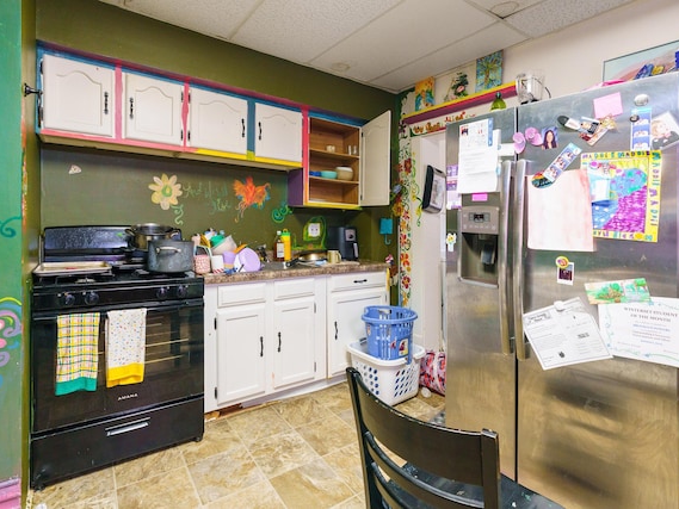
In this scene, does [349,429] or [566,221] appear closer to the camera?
[566,221]

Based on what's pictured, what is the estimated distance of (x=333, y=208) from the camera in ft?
11.1

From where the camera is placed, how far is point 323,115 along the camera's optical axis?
325 cm

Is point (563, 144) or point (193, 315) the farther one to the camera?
point (193, 315)

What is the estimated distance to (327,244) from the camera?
3.57 metres

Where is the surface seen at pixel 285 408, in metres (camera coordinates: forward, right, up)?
(2.66, -0.38, -1.08)

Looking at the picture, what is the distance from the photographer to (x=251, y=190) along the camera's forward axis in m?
3.11

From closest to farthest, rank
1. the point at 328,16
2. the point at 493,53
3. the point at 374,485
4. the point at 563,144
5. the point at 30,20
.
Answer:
1. the point at 374,485
2. the point at 563,144
3. the point at 30,20
4. the point at 328,16
5. the point at 493,53

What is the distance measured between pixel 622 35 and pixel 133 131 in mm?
2956

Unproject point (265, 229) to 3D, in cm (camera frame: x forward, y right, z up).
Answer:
(321, -63, 21)

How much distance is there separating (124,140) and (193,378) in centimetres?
151

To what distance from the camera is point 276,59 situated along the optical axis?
2.88 metres

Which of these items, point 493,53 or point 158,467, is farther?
point 493,53

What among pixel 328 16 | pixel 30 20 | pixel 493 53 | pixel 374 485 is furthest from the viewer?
pixel 493 53

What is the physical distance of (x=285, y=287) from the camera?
2.70 meters

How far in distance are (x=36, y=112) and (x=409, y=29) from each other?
225 centimetres

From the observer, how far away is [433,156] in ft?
11.1

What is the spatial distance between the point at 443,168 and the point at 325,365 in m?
2.00

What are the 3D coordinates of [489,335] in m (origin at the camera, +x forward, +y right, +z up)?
(1.58, 0.62, -0.34)

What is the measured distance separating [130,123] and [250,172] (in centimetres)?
98

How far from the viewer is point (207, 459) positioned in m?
2.06

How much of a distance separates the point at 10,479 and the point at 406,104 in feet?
11.9

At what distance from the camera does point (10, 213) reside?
1419 mm
